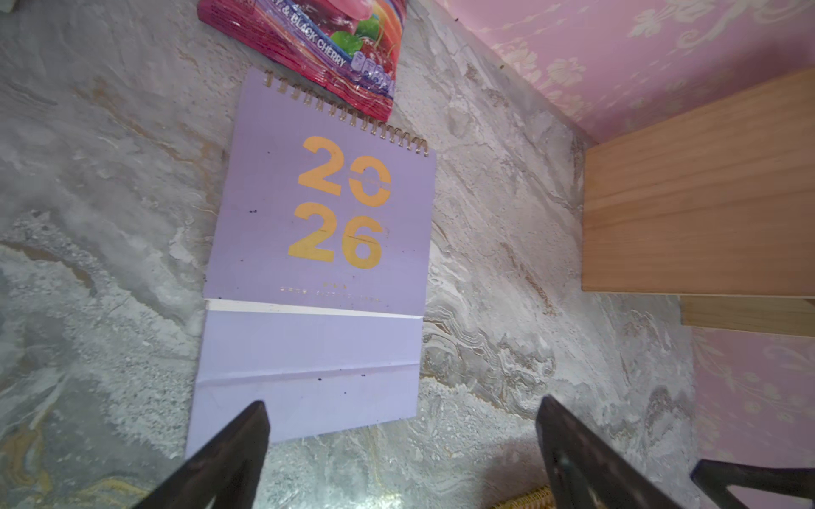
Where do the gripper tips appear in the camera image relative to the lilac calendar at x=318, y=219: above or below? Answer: below
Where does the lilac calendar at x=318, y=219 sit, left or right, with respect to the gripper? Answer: left
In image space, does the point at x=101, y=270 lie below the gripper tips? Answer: nope
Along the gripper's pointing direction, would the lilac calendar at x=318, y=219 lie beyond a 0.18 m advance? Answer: nope
